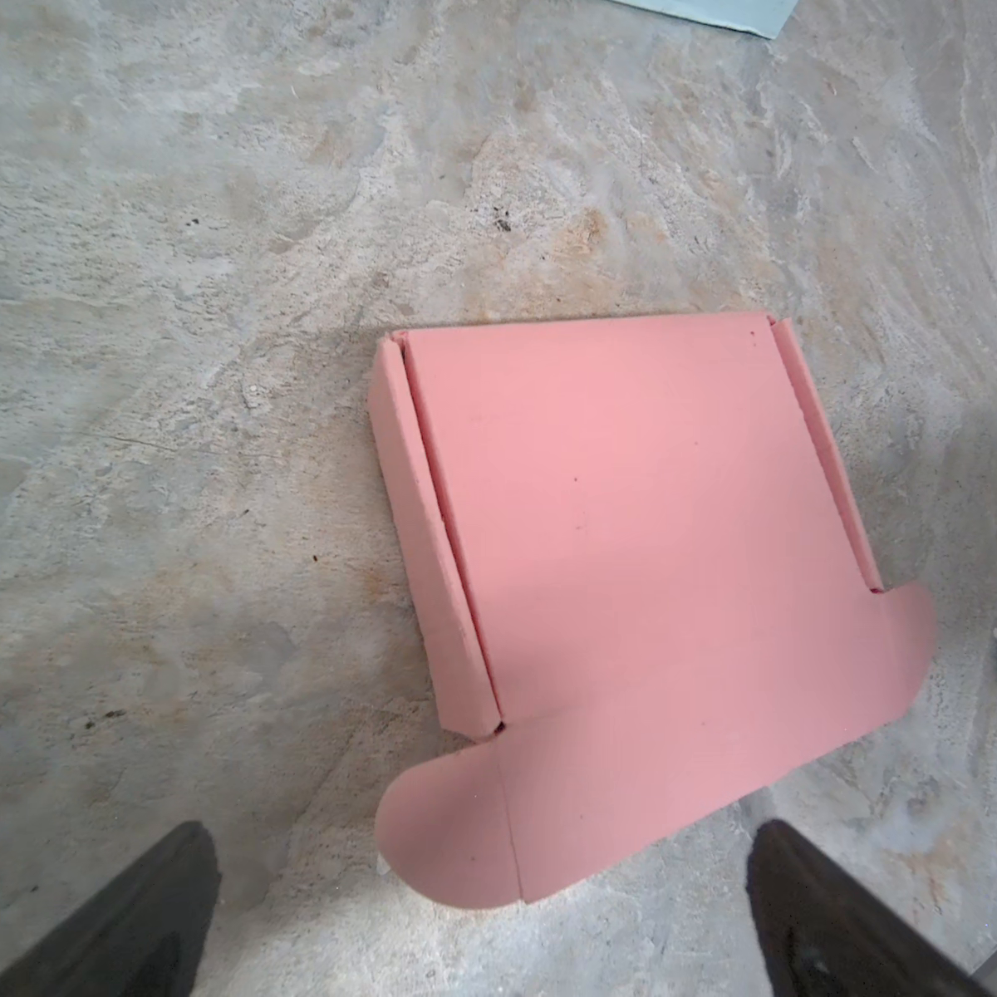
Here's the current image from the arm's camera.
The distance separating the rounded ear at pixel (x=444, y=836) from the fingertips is 4 centimeters.
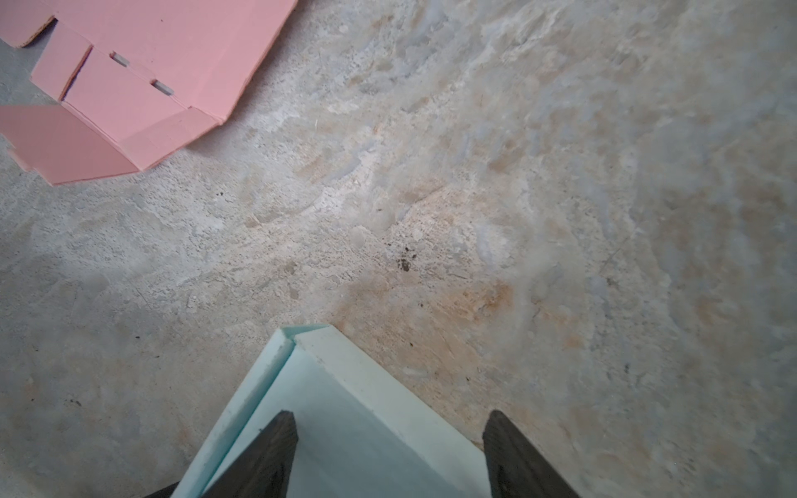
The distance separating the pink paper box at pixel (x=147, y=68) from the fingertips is 25 centimeters.
